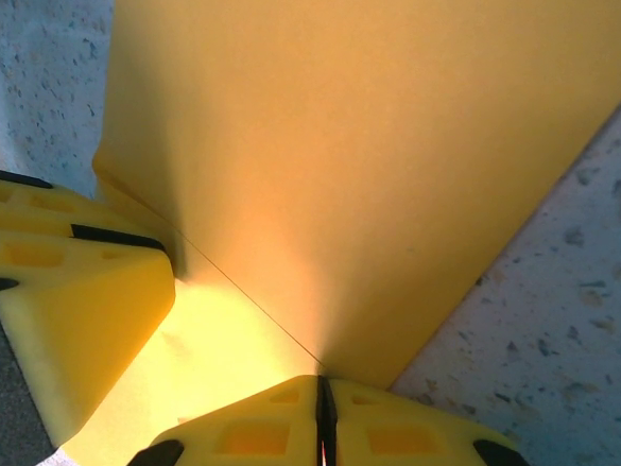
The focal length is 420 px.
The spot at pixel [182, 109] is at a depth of 0.091m.
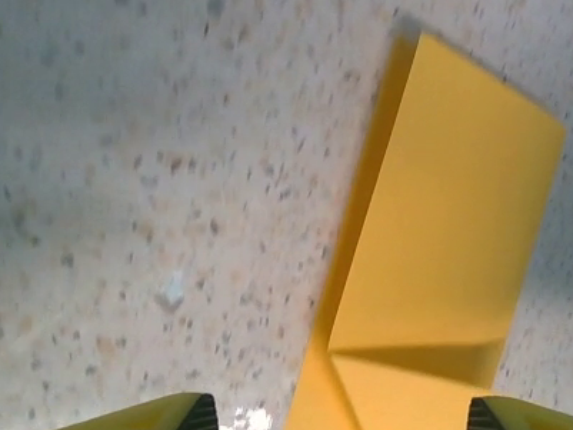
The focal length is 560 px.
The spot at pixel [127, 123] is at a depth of 0.129m.
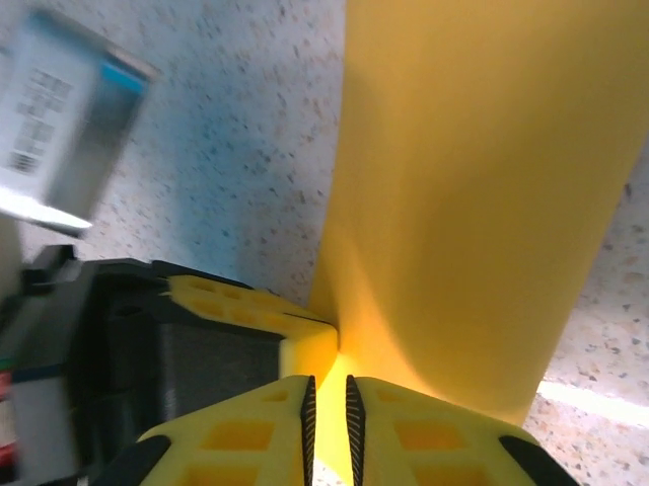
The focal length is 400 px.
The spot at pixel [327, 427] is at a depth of 0.167m.
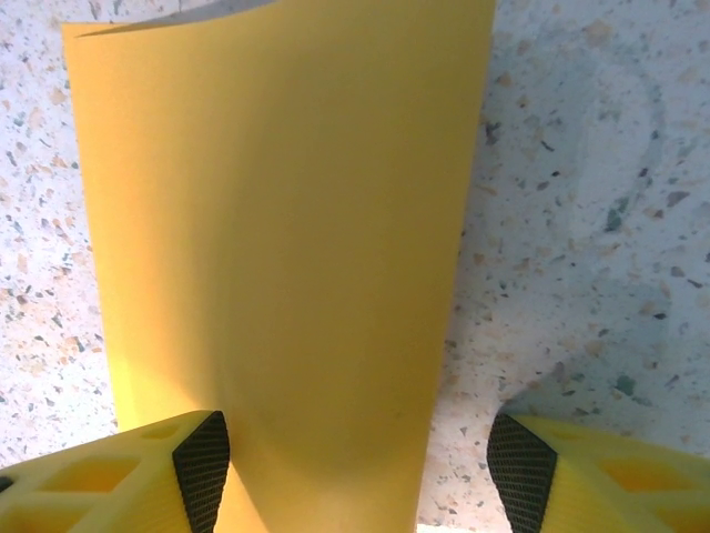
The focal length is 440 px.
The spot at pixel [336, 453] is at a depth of 0.098m.
